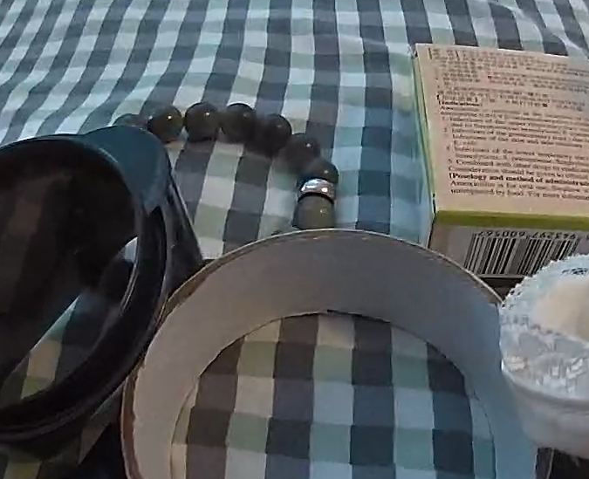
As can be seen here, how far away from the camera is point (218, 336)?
12.2 cm

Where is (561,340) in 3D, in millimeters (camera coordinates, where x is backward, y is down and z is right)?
(-67, 14, 37)

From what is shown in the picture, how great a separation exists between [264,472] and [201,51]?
6.04 inches

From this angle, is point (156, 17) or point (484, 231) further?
point (156, 17)

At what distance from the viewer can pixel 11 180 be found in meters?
0.10

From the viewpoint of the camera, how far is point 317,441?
0.11m

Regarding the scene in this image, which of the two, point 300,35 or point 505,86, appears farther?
point 300,35

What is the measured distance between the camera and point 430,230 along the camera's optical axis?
0.390 feet

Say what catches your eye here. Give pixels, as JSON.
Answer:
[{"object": "tape ring", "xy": [336, 438]}]

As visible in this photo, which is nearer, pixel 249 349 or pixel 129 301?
pixel 129 301

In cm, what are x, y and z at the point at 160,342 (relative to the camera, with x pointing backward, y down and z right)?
(-10.2, 2.0, -2.6)

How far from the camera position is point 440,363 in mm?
121

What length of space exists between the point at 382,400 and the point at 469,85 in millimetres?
87

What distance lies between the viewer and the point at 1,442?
0.08 m

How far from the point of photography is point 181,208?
0.11m

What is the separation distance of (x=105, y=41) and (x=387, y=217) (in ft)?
0.47

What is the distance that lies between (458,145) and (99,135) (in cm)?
8.2

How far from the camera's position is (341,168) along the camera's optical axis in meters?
0.16
